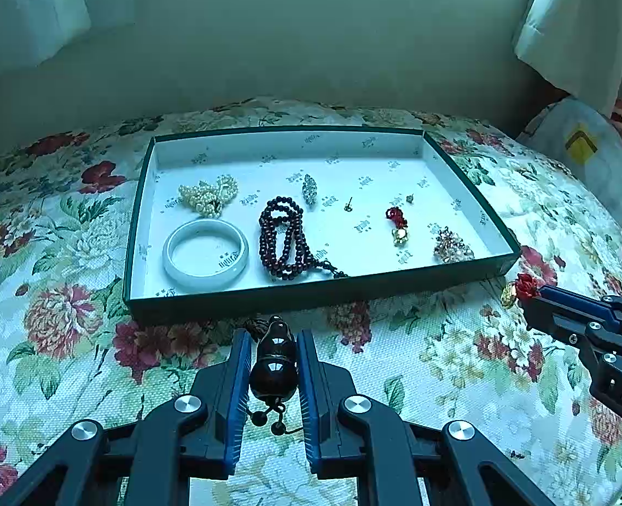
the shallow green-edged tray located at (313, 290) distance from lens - 22.5 cm
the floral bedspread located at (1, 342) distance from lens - 17.6 cm
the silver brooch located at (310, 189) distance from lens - 32.7 cm
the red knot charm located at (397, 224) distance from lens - 31.6 cm
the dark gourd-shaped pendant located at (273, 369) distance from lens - 10.2 cm
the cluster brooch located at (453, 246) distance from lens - 29.4 cm
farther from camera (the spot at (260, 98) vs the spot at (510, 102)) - the spot at (510, 102)
